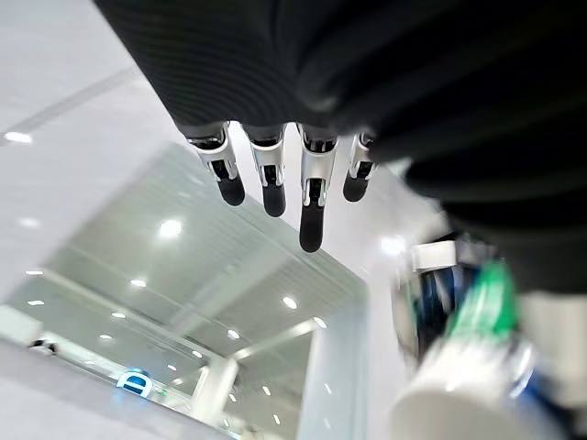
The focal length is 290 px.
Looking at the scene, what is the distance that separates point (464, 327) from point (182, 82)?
28.0cm

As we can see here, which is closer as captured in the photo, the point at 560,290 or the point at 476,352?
the point at 560,290

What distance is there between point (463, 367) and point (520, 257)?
0.11 metres

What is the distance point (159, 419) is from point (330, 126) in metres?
0.61

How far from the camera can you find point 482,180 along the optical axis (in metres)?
0.07

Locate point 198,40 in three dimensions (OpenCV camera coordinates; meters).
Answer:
(-0.016, -0.032, 0.045)

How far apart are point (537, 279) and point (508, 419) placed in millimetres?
79

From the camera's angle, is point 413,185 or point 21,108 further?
point 21,108

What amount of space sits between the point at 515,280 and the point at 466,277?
17.0 centimetres

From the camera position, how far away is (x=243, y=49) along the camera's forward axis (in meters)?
0.05

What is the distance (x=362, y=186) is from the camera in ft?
0.53

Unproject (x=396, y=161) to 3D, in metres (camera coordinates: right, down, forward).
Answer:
(0.023, -0.018, 0.065)

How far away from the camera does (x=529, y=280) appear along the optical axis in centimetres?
13.0

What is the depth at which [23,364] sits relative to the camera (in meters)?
0.42

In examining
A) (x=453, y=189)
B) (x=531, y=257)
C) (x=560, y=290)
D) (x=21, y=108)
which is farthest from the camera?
(x=21, y=108)

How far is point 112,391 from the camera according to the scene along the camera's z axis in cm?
47.6

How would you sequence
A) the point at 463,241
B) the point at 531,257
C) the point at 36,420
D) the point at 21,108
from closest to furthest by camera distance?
1. the point at 531,257
2. the point at 463,241
3. the point at 36,420
4. the point at 21,108

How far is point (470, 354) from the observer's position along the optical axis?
20.3 centimetres

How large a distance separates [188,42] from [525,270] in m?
0.15

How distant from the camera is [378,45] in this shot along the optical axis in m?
0.04

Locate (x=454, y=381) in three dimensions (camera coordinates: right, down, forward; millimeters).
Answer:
(96, 88, 174)

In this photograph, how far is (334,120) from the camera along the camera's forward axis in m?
0.07

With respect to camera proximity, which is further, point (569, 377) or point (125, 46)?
point (569, 377)
